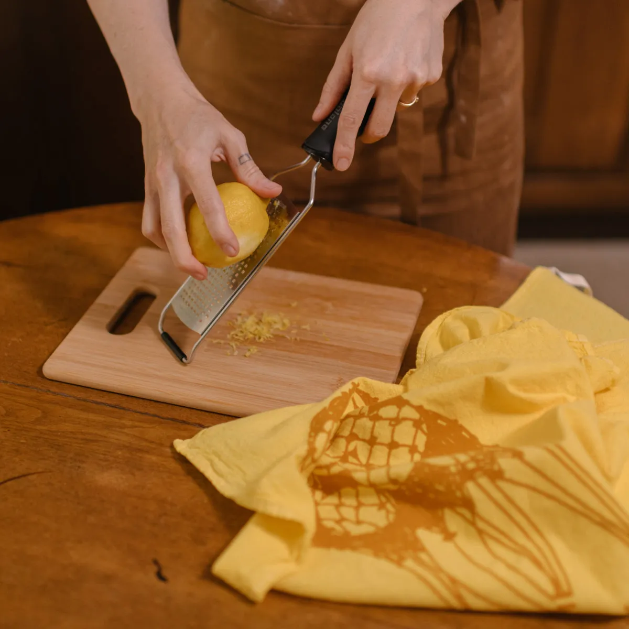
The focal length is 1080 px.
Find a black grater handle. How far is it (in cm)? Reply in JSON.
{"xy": [329, 134], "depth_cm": 94.2}
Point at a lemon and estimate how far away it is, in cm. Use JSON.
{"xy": [238, 220], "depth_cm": 91.9}
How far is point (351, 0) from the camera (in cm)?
105.3
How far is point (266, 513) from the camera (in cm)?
79.8
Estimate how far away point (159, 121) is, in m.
0.944
